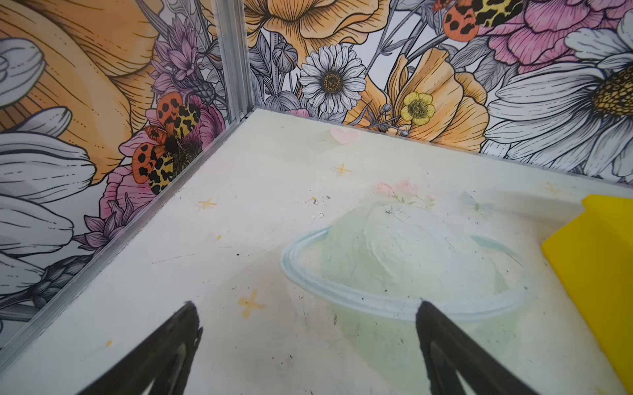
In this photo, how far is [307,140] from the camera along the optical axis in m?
0.404

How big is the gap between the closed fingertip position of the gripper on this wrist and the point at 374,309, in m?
0.145

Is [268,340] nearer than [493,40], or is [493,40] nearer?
[268,340]

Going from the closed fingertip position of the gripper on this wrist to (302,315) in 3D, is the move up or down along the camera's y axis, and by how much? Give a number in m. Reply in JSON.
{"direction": "down", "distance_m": 0.057}

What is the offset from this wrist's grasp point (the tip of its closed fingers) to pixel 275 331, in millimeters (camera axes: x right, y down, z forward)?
(-29, 65, 102)

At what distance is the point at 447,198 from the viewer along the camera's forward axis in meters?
0.323

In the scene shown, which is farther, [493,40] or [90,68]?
[493,40]

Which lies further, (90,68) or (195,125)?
(195,125)

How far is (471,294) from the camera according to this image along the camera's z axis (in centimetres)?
22.8

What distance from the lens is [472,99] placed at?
0.388m

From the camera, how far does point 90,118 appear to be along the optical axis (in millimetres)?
242

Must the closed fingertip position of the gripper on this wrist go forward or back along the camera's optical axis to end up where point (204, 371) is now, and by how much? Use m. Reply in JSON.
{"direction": "forward", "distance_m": 0.080}

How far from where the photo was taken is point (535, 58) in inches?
13.07

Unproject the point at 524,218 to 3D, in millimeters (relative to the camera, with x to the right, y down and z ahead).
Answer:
(295, 36, 304)

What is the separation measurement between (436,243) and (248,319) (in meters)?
0.225

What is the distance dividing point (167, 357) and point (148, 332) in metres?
0.158

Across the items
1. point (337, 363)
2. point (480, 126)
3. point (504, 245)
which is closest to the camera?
point (337, 363)

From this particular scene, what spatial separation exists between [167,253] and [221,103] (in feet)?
1.055

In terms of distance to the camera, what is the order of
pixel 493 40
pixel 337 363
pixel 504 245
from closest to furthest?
1. pixel 337 363
2. pixel 504 245
3. pixel 493 40

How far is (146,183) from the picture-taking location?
33.0 cm

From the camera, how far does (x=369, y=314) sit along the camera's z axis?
210mm

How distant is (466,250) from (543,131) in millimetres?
299

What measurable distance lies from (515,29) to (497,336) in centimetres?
38.4

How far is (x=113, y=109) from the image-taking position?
26.3cm

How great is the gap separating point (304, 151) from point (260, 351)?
0.899 ft

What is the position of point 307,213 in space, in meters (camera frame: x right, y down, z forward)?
(-0.004, 0.027, 0.291)

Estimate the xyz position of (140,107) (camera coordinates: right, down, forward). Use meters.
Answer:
(-0.225, -0.104, 0.295)
